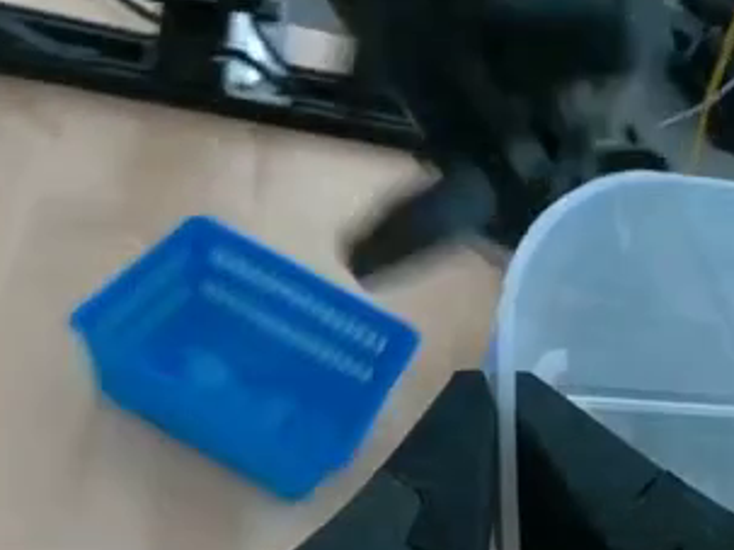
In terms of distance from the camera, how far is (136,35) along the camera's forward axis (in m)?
0.654

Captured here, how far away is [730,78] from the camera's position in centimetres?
289.9

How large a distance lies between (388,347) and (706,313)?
0.300 metres

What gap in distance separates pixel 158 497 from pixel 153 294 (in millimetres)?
112

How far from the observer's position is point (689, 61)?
3.104 metres

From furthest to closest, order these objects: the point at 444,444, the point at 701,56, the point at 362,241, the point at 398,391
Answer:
the point at 701,56 > the point at 398,391 > the point at 362,241 > the point at 444,444

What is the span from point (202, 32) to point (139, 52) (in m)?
0.062

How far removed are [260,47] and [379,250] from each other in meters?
0.442

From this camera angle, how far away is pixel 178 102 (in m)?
0.628

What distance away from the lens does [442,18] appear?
11.07 inches

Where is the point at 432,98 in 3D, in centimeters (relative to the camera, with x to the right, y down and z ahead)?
(2.5, -6.7, 29.7)

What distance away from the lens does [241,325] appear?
480 mm

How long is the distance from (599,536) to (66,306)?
17.38 inches

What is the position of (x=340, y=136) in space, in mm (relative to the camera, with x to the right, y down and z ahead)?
(-21, -116, 664)

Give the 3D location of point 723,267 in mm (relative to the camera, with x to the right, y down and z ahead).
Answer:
(69, -1, 147)

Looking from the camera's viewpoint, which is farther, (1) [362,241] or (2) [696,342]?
(1) [362,241]

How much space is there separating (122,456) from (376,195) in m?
0.299

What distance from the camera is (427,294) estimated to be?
55.2cm

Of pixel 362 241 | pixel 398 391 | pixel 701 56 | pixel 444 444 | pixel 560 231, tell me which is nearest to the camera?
pixel 444 444

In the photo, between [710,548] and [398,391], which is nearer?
[710,548]

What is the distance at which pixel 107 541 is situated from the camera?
36.8cm

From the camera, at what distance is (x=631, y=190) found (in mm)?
133
